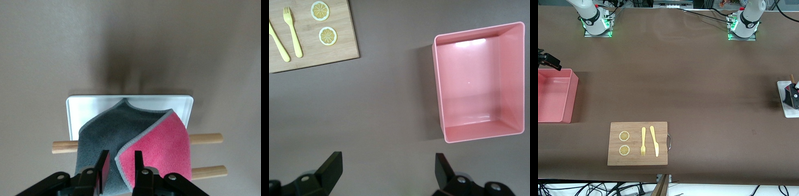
In gripper coordinates, the offset from the fingertips to the cloth at x=139, y=139 is 2 cm right, 1 cm up and 4 cm forward.
The forward offset of the small white tray at x=88, y=108 from the gripper's fingertips along the gripper's pointing direction is 13 cm.
To line the gripper up with the small white tray at x=88, y=108, it should move 7 cm left and 3 cm up.
